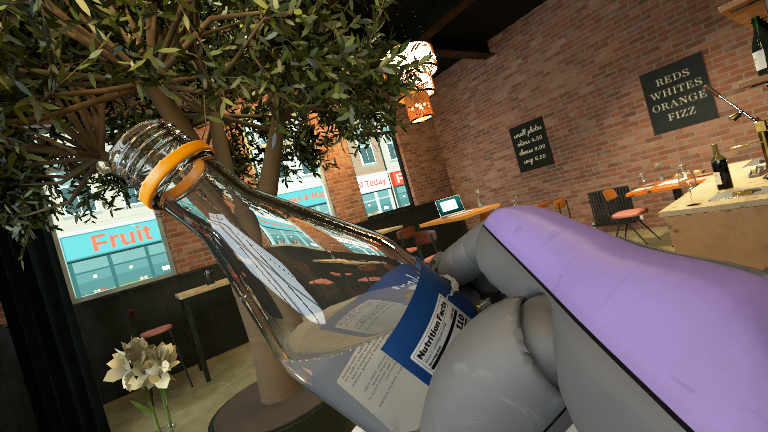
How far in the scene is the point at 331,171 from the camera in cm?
655.1

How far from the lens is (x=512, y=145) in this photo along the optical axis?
22.407 feet

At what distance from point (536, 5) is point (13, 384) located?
347.48 inches

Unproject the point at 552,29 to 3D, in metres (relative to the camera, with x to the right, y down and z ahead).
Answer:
(2.812, -3.112, 5.784)

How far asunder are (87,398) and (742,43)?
8.086 m

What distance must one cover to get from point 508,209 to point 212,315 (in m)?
5.732

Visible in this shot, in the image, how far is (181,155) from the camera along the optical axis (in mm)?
118

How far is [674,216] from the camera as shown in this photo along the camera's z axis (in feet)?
6.750

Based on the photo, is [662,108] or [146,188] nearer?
[146,188]

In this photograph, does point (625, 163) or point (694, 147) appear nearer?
point (694, 147)

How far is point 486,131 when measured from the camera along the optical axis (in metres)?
7.221

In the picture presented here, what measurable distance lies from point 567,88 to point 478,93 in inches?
70.98

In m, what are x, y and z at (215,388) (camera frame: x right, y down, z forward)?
(-1.827, 1.871, 3.759)

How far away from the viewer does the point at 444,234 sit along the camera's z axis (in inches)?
311.41

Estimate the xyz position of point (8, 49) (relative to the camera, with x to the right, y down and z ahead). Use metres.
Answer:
(-1.120, -0.496, 1.034)

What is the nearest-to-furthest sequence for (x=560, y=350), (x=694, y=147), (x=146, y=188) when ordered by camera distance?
(x=560, y=350), (x=146, y=188), (x=694, y=147)

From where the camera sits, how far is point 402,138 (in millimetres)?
7676

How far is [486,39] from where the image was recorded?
664.5 centimetres

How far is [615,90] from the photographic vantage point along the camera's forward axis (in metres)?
5.283

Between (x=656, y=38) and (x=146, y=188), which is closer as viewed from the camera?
(x=146, y=188)

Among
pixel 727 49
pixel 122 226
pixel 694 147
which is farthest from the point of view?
pixel 122 226

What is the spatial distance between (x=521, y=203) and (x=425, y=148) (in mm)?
2470

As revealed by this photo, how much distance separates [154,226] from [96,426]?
883.5cm
